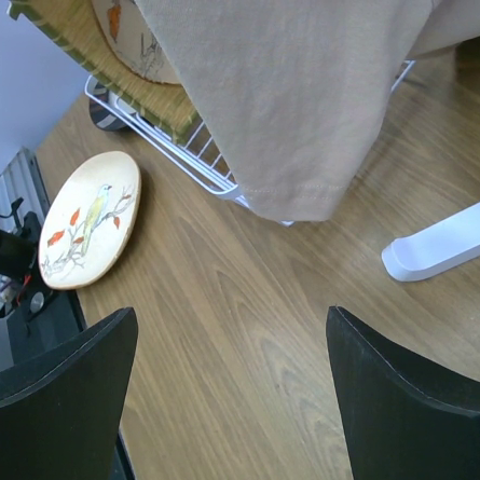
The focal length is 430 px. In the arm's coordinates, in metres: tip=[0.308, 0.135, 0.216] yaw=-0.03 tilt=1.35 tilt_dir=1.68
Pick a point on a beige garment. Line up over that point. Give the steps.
Beige garment: pixel (285, 78)
Going straight down, the gripper lands at: (389, 387)
Offset right in the picture ≈ 0.024 m, ignoring height (the point only appears left of the landing spot because of the viewpoint)
Offset up in the picture ≈ 0.110 m
Picture right, in the arm's axes = (cos(yaw), sin(yaw)) = (cos(-0.03), sin(-0.03)) = (1.000, -0.030)
Picture up, in the arm's axes = (-sin(yaw), cos(yaw)) = (0.030, 1.000)
Move = offset right × picture right + offset up × picture up = 0.024 × (1.000, -0.030) + 0.110 × (0.030, 1.000) = (0.027, 0.109) m
New position = tip + move = (0.308, 0.135) + (0.027, 0.109) = (0.335, 0.244) m
Distance to move = √(0.027² + 0.109²) = 0.112 m
Already lined up (within 0.02 m)? 0.112 ≥ 0.02, so no
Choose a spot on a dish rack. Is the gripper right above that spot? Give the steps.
Dish rack: pixel (202, 151)
Going straight down, the gripper lands at: (389, 387)
Offset right in the picture ≈ -0.167 m
Offset up in the picture ≈ 0.277 m
Picture right, in the arm's axes = (cos(yaw), sin(yaw)) = (cos(-0.03), sin(-0.03)) = (1.000, -0.030)
Picture up, in the arm's axes = (-sin(yaw), cos(yaw)) = (0.030, 1.000)
Move = offset right × picture right + offset up × picture up = -0.167 × (1.000, -0.030) + 0.277 × (0.030, 1.000) = (-0.159, 0.282) m
New position = tip + move = (0.308, 0.135) + (-0.159, 0.282) = (0.149, 0.417) m
Distance to move = √((-0.159)² + 0.282²) = 0.324 m
Lined up (within 0.02 m)? 0.324 ≥ 0.02, so no
